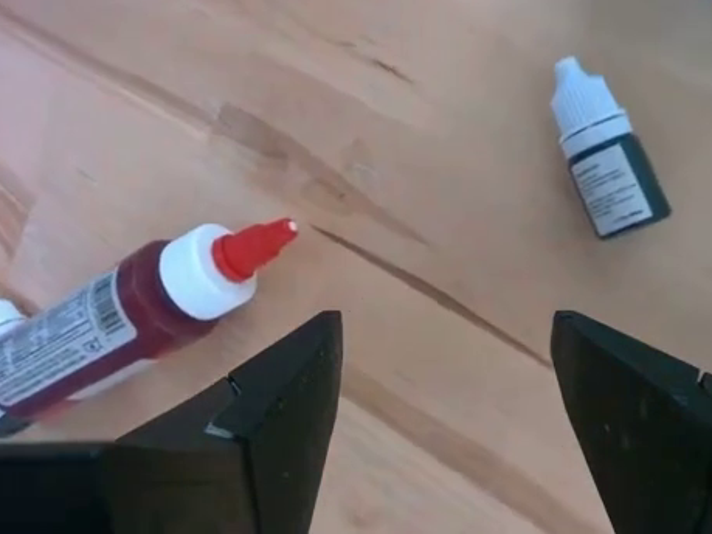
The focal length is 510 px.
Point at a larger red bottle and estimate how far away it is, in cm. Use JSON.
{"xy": [152, 306], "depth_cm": 15.1}
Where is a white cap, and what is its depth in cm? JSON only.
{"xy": [590, 115], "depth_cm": 12.8}
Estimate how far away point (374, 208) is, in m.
0.162
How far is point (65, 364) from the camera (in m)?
0.160
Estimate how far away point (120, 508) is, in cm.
3.7
